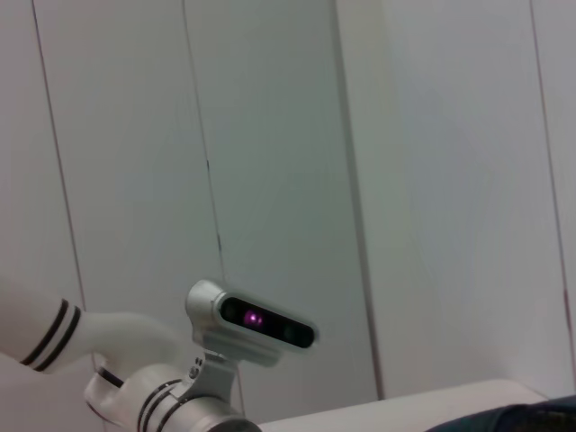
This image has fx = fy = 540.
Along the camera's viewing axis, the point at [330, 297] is four feet out.
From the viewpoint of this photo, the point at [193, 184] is four feet away.
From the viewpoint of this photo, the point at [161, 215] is four feet away.
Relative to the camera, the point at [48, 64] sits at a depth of four feet.
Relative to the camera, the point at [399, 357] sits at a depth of four feet.
